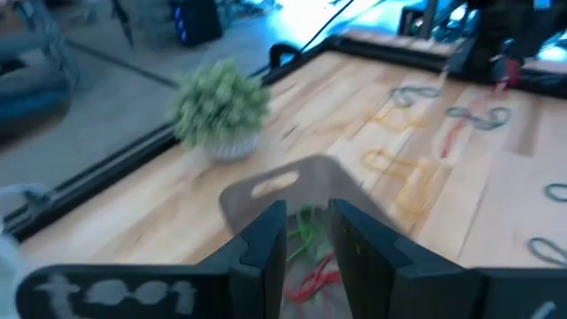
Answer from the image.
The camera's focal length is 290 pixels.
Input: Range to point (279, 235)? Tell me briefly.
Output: From the viewpoint of this photo, point (279, 235) is 7.8 centimeters away.
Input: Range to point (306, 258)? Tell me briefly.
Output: From the viewpoint of this photo, point (306, 258) is 32.5 centimeters away.
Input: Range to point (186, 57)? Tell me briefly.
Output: From the viewpoint of this photo, point (186, 57) is 315.3 centimeters away.
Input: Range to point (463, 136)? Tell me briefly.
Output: From the viewpoint of this photo, point (463, 136) is 47.4 centimeters away.
